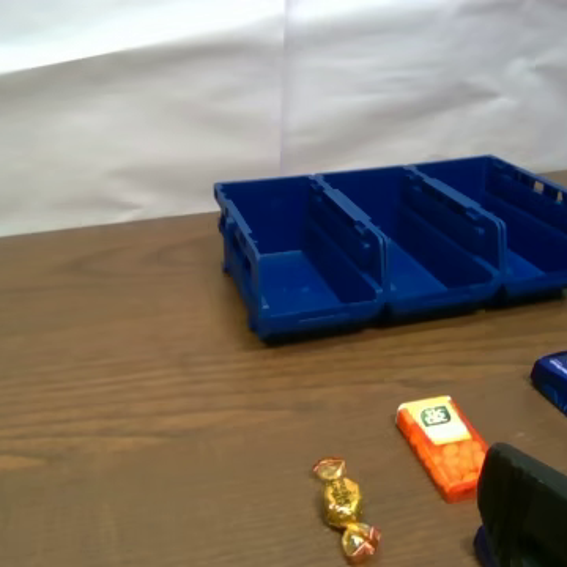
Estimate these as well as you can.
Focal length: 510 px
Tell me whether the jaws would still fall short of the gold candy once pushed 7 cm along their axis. yes
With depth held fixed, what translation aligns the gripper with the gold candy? right by 5.7 cm, then down by 14.7 cm
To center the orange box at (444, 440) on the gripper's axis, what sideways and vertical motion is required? right by 12.0 cm, then down by 14.0 cm
